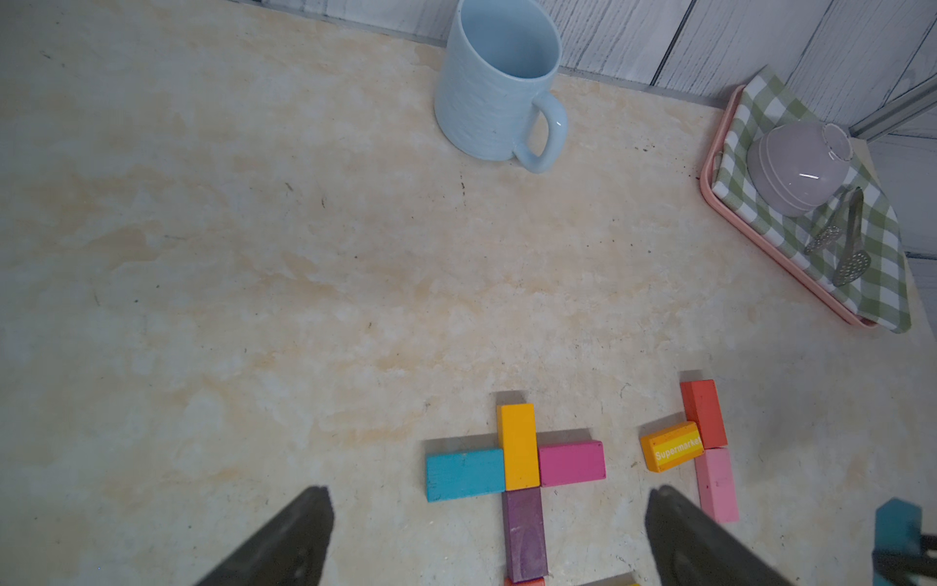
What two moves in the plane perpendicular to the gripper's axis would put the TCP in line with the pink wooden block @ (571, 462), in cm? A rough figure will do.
Right 8 cm; down 14 cm
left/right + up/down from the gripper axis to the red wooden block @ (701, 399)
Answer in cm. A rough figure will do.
Right 22 cm; down 13 cm
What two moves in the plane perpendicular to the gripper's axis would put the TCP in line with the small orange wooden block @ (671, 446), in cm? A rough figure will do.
Right 18 cm; down 15 cm
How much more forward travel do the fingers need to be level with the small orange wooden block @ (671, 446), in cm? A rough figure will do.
Roughly 15 cm
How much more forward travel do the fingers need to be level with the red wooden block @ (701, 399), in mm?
Roughly 184 mm
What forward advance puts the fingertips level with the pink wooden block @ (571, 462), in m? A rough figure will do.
Roughly 0.12 m
